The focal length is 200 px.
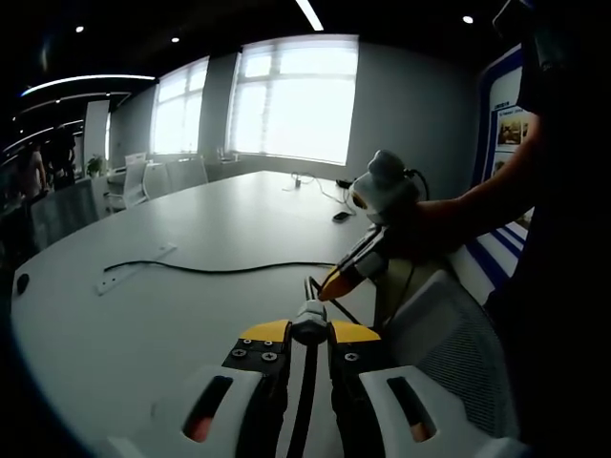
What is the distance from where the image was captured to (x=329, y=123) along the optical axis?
2.203 m

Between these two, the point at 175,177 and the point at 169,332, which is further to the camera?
the point at 175,177

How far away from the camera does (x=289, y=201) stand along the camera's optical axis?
1.093 metres

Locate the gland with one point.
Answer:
[309, 316]

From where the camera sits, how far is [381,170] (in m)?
0.217

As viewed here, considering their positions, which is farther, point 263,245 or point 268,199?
point 268,199

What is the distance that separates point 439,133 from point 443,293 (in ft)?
7.021

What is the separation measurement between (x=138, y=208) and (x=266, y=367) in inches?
44.71

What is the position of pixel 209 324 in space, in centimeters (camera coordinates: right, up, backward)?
(-18.5, -17.3, -31.4)

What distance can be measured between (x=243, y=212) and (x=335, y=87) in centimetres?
210.7

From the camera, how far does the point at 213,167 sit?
91.13 inches

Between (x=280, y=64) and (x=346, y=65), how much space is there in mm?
933

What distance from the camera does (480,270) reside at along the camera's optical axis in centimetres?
127.6

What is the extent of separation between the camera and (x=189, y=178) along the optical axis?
162.3 cm

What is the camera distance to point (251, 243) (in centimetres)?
62.0

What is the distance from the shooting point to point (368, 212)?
25.6 cm

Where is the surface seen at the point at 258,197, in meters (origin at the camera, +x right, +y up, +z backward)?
(-0.292, 0.198, -1.126)

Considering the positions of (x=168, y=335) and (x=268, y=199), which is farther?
(x=268, y=199)
